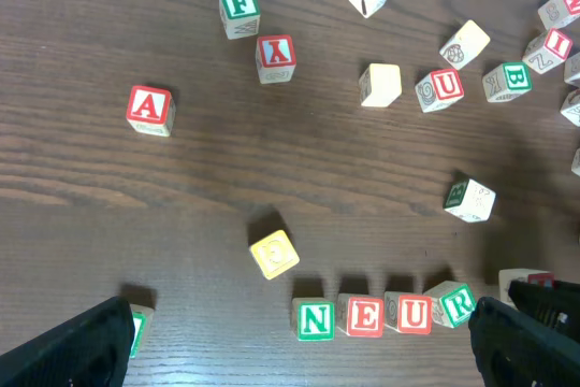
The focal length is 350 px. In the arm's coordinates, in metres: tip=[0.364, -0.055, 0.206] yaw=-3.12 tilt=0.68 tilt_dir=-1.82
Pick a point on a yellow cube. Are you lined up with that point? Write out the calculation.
Yellow cube: pixel (380, 79)
Spot straight below the gripper: (244, 280)
Offset right in the picture ≈ 0.114 m
Offset up in the picture ≈ 0.181 m
Picture right, in the arm's axes = (cos(yaw), sin(yaw)) = (cos(-3.12), sin(-3.12)) = (-1.000, -0.022)
Picture up, in the arm's axes = (-sin(yaw), cos(yaw)) = (0.022, -1.000)
Move = offset right × picture right + offset up × picture up = 0.114 × (-1.000, -0.022) + 0.181 × (0.022, -1.000) = (-0.110, -0.184) m
Goal = tip + move = (0.364, -0.055) + (-0.110, -0.184) = (0.254, -0.239) m
Length of the move = √((-0.110)² + (-0.184)²) = 0.214 m
Lined up (within 0.02 m)? 0.214 ≥ 0.02, so no
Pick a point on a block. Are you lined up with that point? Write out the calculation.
Block: pixel (273, 252)
Spot straight below the gripper: (244, 280)
Offset right in the picture ≈ 0.019 m
Offset up in the picture ≈ 0.023 m
Picture right, in the arm's axes = (cos(yaw), sin(yaw)) = (cos(-3.12), sin(-3.12)) = (-1.000, -0.022)
Picture up, in the arm's axes = (-sin(yaw), cos(yaw)) = (0.022, -1.000)
Move = offset right × picture right + offset up × picture up = 0.019 × (-1.000, -0.022) + 0.023 × (0.022, -1.000) = (-0.018, -0.023) m
Goal = tip + move = (0.364, -0.055) + (-0.018, -0.023) = (0.346, -0.078) m
Length of the move = √((-0.018)² + (-0.023)²) = 0.029 m
Lined up (within 0.02 m)? 0.029 ≥ 0.02, so no
